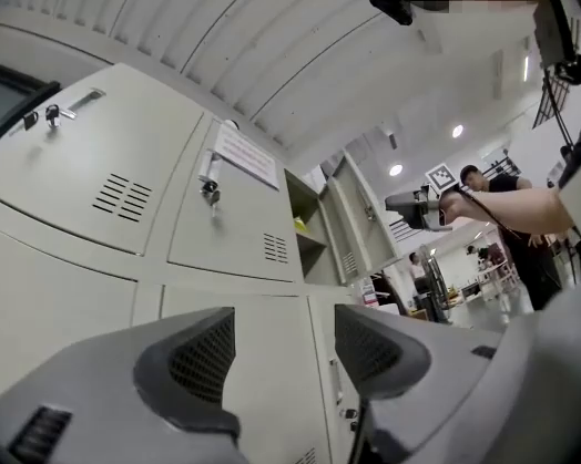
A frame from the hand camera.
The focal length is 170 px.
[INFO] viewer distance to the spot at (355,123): 123.9 cm
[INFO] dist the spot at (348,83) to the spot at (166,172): 164.0 cm
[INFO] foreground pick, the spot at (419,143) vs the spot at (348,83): the spot at (348,83)
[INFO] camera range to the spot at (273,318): 27.8 cm
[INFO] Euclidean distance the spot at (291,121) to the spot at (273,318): 165.2 cm
